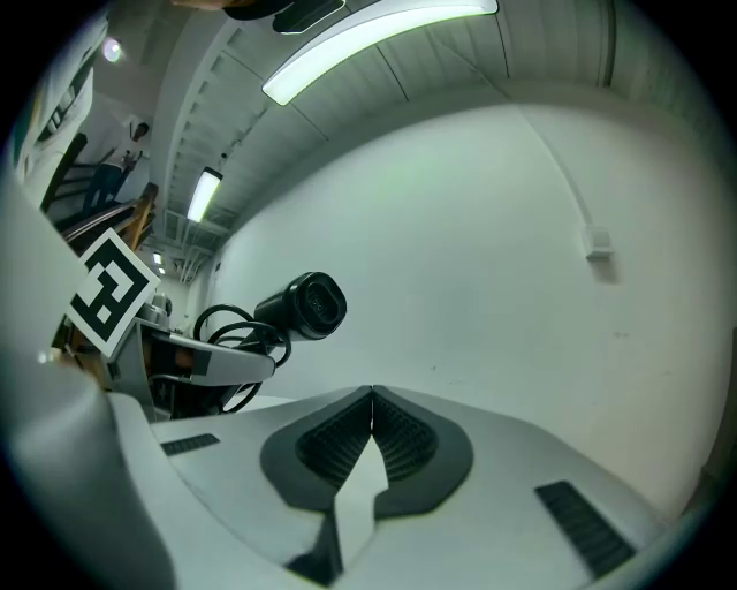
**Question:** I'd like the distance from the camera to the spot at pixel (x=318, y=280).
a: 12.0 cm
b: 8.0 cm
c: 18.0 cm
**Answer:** c

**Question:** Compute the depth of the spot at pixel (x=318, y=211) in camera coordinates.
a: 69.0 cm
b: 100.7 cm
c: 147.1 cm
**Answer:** b

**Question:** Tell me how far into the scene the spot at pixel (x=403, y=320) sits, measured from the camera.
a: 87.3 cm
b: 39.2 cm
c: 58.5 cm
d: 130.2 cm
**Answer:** c

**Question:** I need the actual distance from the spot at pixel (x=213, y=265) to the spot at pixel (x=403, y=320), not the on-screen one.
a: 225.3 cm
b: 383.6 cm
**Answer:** b

